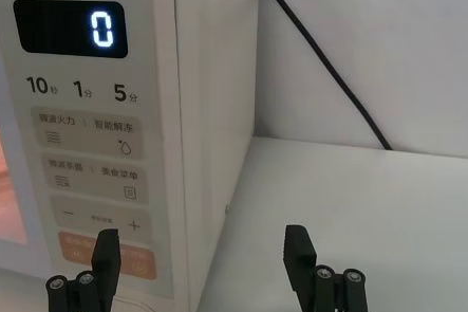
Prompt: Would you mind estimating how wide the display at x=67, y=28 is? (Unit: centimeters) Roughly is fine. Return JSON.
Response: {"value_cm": 2}

